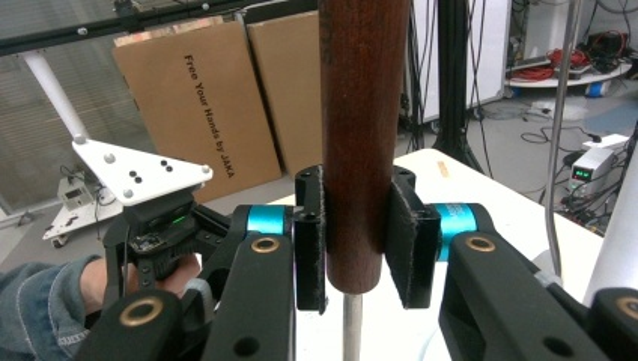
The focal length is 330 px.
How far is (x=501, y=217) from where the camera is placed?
18.64 inches

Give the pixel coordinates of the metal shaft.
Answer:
[349,331]

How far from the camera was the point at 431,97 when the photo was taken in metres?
2.085

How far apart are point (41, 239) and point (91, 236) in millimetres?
390

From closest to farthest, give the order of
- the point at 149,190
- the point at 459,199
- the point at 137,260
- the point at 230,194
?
1. the point at 149,190
2. the point at 137,260
3. the point at 459,199
4. the point at 230,194

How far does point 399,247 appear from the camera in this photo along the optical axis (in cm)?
8.6

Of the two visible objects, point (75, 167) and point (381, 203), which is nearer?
point (381, 203)

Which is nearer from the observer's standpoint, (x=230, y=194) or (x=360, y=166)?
(x=360, y=166)

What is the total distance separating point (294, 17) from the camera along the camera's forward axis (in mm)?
1687

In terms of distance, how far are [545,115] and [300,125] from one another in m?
1.696

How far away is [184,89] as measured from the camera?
1721mm

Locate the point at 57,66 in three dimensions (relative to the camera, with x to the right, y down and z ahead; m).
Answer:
(-1.749, -0.752, 2.170)

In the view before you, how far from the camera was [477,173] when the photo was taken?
0.591 meters

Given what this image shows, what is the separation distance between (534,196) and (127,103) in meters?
2.666

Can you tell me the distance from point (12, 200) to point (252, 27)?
2.228 metres

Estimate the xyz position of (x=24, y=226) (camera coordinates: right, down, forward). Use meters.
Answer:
(-2.026, 0.324, 2.233)

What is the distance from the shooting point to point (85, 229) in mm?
2008

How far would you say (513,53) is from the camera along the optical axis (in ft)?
8.868
